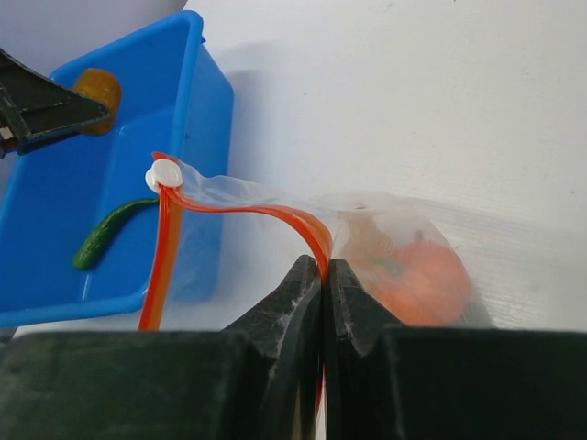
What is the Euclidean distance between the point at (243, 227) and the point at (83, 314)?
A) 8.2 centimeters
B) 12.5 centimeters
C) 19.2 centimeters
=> C
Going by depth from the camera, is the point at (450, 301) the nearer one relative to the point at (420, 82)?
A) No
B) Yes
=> B
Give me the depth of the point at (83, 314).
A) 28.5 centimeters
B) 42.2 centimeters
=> B
